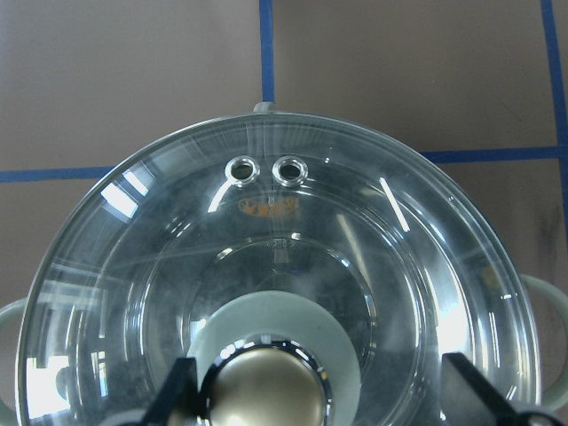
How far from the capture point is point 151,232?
0.667 ft

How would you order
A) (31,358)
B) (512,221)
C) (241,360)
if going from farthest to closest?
1. (512,221)
2. (31,358)
3. (241,360)

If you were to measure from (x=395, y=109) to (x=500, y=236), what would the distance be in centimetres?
13.3

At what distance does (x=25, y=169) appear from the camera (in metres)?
0.340

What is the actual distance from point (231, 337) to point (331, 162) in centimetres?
9.5

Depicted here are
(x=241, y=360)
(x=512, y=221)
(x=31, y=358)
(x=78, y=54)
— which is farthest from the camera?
(x=78, y=54)

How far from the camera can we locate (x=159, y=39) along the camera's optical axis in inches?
13.73

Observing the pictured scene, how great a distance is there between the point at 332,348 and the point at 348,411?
0.078 feet

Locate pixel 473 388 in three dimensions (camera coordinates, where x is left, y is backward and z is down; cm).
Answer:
(-5.5, -12.1, 5.3)

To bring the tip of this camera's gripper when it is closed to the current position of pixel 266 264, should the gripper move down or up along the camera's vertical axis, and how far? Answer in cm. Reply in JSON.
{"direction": "up", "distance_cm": 3.3}

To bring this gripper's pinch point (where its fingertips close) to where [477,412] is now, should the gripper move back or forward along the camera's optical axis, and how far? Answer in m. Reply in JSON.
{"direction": "back", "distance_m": 0.041}

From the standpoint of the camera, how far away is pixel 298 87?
1.122 ft

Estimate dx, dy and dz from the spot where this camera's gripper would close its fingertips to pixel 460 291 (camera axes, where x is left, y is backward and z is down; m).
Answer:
(-0.069, -0.032, -0.022)

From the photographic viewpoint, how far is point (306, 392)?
12.9 cm

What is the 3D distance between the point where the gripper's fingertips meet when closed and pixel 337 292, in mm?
48

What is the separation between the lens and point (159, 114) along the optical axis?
342 millimetres

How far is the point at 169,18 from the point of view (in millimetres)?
351

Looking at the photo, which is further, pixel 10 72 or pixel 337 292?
pixel 10 72

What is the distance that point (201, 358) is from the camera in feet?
0.486

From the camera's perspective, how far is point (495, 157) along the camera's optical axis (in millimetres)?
333

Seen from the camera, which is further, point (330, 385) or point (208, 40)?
point (208, 40)

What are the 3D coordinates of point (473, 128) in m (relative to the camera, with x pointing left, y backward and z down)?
(-0.151, -0.335, -0.067)

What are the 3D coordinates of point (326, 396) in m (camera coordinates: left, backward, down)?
(-0.012, -0.130, 0.059)

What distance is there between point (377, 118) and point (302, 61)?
0.260 feet

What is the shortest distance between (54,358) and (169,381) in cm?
9.4

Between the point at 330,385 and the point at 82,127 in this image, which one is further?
the point at 82,127

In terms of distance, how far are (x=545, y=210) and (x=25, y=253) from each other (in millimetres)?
423
